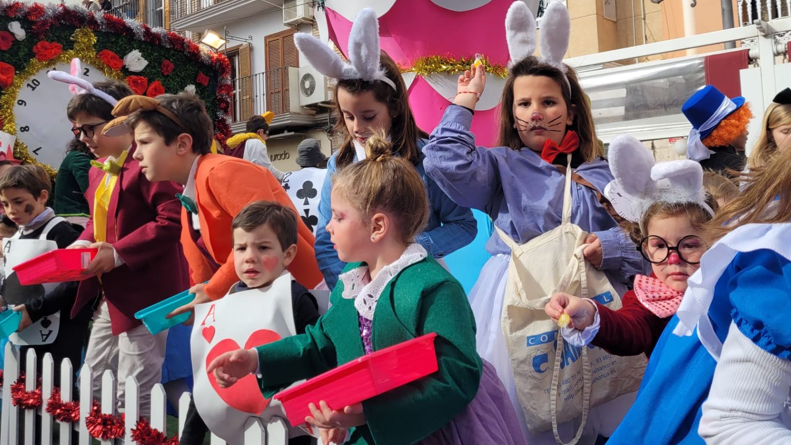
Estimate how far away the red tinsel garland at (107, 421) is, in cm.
257.6
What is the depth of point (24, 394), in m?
3.055
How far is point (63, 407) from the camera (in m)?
2.832
